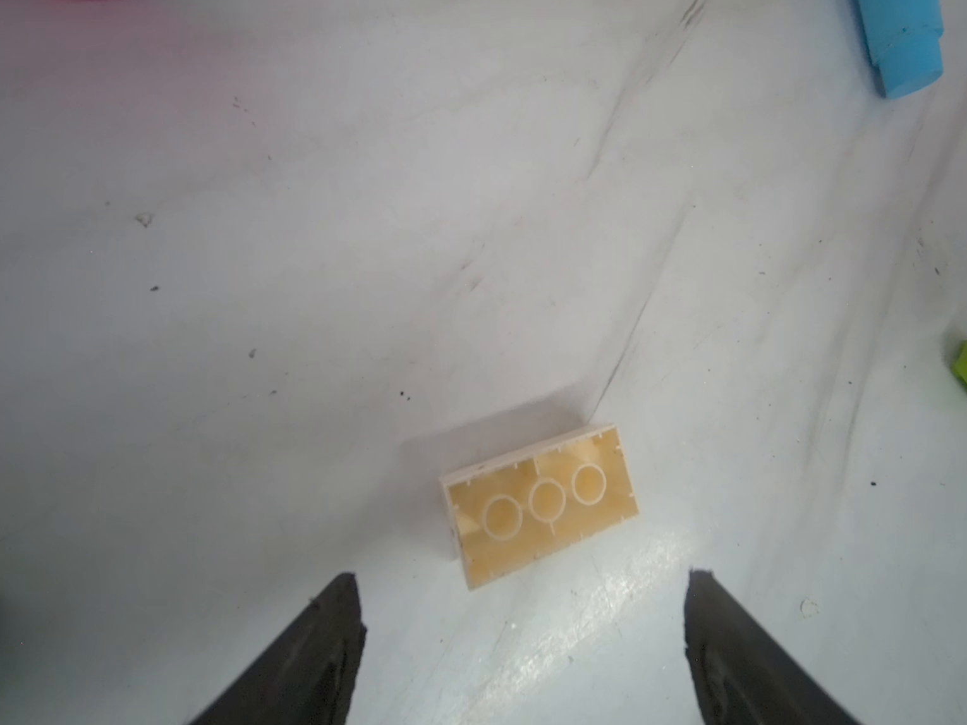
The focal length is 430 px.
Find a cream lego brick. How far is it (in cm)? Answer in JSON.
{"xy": [541, 497], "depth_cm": 14.0}
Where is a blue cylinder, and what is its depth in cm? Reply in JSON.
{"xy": [887, 14], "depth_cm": 23.9}
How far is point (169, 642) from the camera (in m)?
0.12
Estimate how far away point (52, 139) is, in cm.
13.3
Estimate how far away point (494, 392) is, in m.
0.16
